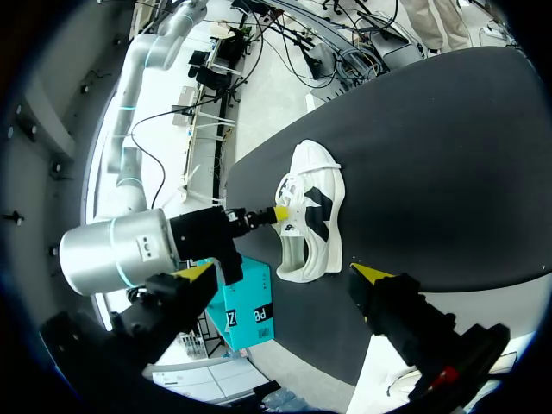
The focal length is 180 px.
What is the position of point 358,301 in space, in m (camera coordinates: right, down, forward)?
(0.043, 0.054, 0.083)

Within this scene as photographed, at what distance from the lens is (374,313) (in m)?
0.064

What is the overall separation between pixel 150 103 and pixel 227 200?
3.613 meters

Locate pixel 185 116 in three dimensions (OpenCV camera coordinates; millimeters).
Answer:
(-1901, -1748, 3006)

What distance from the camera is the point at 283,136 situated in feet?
1.693

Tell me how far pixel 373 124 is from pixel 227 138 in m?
3.355

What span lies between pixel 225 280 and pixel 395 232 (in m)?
0.273

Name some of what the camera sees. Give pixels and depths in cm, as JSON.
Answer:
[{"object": "shoe", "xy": [310, 216], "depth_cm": 31.3}]

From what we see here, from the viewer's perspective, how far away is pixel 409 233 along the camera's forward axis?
0.233 meters

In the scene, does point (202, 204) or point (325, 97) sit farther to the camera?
point (202, 204)

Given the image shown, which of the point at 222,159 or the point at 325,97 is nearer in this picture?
the point at 325,97

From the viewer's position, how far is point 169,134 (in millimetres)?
2879

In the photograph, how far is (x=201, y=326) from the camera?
9.281 ft

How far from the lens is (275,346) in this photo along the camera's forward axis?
177.4 cm

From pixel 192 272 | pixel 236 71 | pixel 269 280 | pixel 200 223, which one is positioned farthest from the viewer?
pixel 236 71

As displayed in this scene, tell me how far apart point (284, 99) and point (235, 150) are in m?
1.307

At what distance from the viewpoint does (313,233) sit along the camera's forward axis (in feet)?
1.000

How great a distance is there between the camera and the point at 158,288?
6.0 cm
